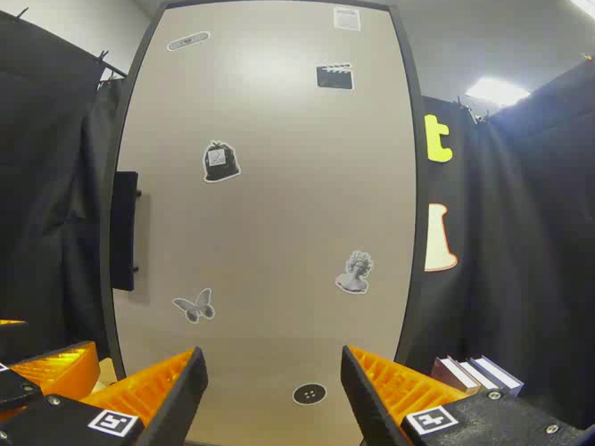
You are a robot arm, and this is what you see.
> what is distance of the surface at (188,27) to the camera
30.7 centimeters
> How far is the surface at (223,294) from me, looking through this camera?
30.1 centimeters
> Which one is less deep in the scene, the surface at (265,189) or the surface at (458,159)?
The surface at (265,189)
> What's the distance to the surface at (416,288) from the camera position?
30.1 centimeters
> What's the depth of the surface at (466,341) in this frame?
81.0 centimeters
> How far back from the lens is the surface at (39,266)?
66.6 centimeters
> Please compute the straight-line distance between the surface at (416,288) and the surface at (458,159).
109.5 centimeters
